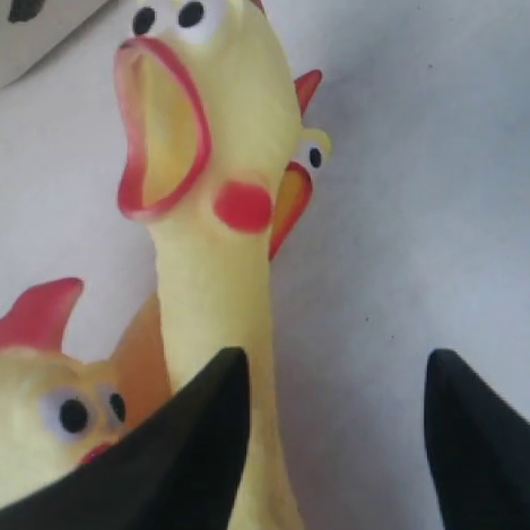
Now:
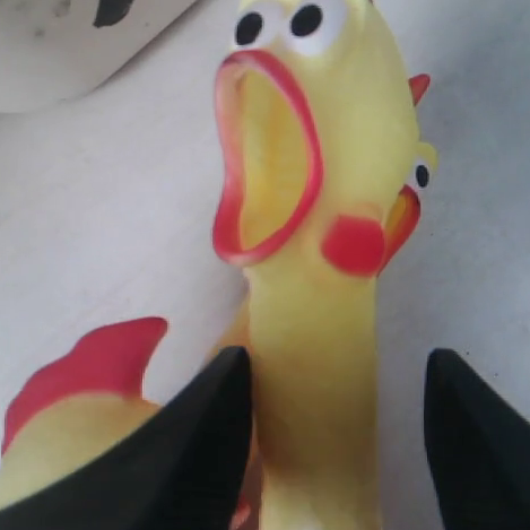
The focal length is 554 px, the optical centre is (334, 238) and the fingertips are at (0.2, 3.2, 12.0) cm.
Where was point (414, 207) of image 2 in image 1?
[306, 184]
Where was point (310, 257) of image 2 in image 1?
[204, 216]
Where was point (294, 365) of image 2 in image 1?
[196, 313]
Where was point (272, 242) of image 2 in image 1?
[169, 200]
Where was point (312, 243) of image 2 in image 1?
[206, 204]
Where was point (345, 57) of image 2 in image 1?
[227, 46]
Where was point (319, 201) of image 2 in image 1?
[208, 167]
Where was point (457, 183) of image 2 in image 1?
[352, 168]
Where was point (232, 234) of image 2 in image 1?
[135, 195]
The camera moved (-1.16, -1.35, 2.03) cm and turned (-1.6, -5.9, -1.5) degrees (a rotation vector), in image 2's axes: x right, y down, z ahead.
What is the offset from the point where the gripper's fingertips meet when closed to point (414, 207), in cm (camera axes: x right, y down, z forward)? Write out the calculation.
Match in image 1: (306, 184)
Lens distortion: small
Corrected for the turn = (306, 184) rotated by (1.6, 5.9, 1.5) degrees = (365, 168)
Shift in x = 365 - 414 = -49 px
Pixels from centre = 365 - 334 = 31 px
Depth = (focal length * move right - pixels from centre * move ahead) / shift = (554 * (-1.16) - 31 * 2.03) / (-49) = (-642.64 - 62.93) / (-49) = -705.57 / (-49) = 14.4 cm
Right of the camera = (x - centre x) * depth / focal length = (414 - 334) * 14.4 / 554 = 2.1 cm
Down from the camera = (y - centre y) * depth / focal length = (207 - 238) * 14.4 / 554 = -0.8 cm
From the fingertips = (right, down, depth) - fingertips = (2.1, -0.8, 14.4) - (0.2, 3.2, 12.0) = (1.9, -4.0, 2.4) cm
Between the fingers? no
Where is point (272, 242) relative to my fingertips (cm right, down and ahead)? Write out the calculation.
Match in image 1: (169, 200)
Lens distortion: small
Corrected for the turn = (169, 200) rotated by (1.6, 5.9, 1.5) degrees = (230, 182)
Shift in y = 182 - 242 = -60 px
Pixels from centre = 182 - 238 = -56 px
Depth = (focal length * move down - pixels from centre * move ahead) / shift = (554 * (-1.35) - (-56) * 2.03) / (-60) = (-747.9 - (-113.68)) / (-60) = -634.22 / (-60) = 10.6 cm
Right of the camera = (x - centre x) * depth / focal length = (272 - 334) * 10.6 / 554 = -1.2 cm
Down from the camera = (y - centre y) * depth / focal length = (242 - 238) * 10.6 / 554 = 0.1 cm
From the fingertips = (right, down, depth) - fingertips = (-1.2, 0.1, 10.6) - (0.2, 3.2, 12.0) = (-1.4, -3.1, -1.4) cm
Between the fingers? no
